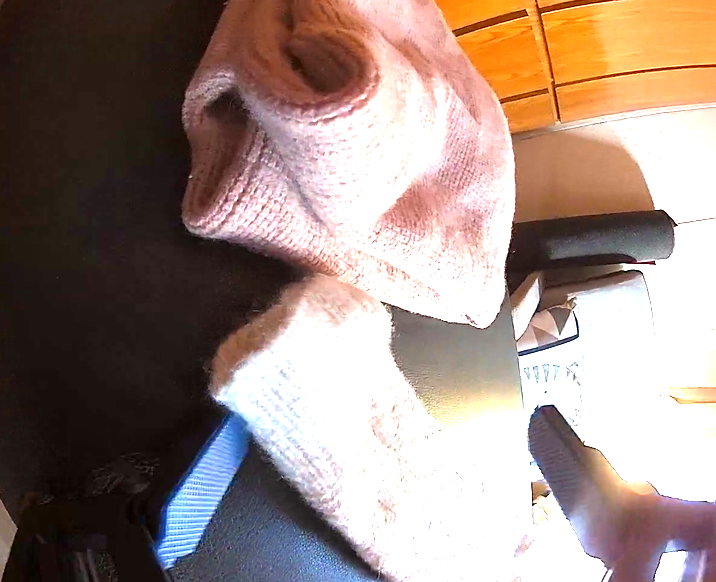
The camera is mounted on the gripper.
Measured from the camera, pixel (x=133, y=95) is 11cm away.
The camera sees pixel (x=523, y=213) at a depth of 116cm.
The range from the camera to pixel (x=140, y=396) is 10cm.
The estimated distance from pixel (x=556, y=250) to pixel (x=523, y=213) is 26cm.
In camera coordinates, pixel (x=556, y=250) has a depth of 95cm.
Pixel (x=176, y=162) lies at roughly 12cm from the camera.
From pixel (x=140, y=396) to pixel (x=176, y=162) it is 8cm.
